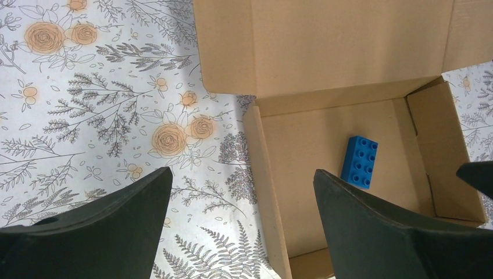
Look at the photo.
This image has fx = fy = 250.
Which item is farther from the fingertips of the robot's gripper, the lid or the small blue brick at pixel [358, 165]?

The small blue brick.

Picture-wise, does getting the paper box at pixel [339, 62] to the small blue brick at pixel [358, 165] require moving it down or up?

Down.

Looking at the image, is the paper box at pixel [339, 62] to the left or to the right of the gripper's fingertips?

Right.

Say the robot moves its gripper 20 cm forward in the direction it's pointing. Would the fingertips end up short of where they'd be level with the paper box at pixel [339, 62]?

No.

